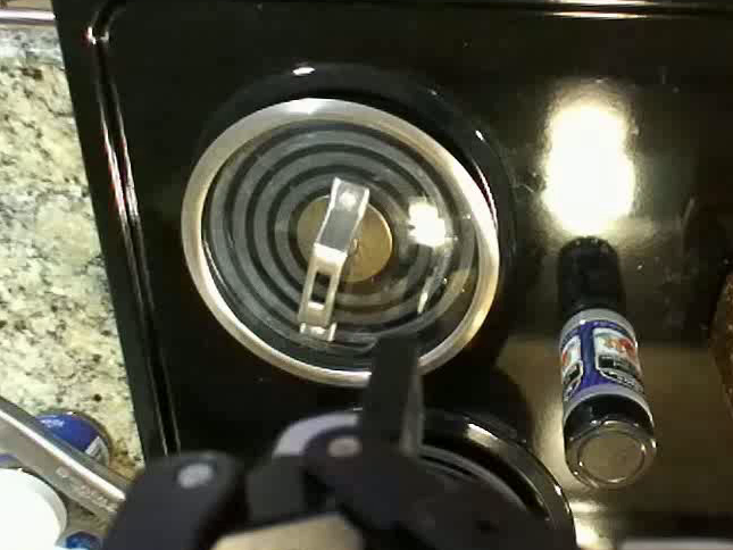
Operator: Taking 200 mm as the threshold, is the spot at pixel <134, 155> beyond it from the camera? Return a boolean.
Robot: true
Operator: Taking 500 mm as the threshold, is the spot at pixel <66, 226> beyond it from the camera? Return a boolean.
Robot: true
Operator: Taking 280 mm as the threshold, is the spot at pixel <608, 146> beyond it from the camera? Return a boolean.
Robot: true
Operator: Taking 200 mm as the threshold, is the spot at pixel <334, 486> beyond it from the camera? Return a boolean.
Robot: false
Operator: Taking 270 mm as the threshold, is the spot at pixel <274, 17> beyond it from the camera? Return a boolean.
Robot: true
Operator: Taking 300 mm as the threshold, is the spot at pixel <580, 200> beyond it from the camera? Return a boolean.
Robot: true
